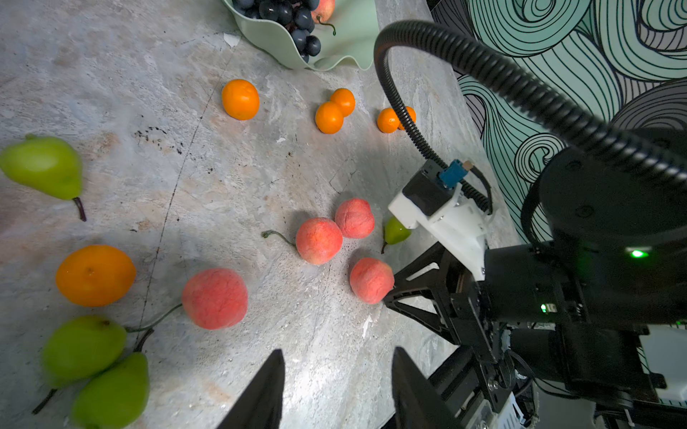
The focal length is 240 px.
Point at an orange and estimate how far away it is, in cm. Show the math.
Location: (96, 273)
Edge pixels: (81, 248), (109, 303)
Apparent span = √((109 − 81)² + (303 − 248)²) = 62 px
Real span ≈ 3.2 cm
Distance = focal length × real span / apparent span = 240 × 3.2 / 62 = 12.4 cm
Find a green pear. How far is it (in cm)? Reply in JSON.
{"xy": [111, 403], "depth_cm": 11.9}
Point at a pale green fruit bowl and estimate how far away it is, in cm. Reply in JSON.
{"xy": [354, 16], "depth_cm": 31.8}
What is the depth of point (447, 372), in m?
0.299
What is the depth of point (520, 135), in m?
0.585
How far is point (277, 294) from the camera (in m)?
0.210
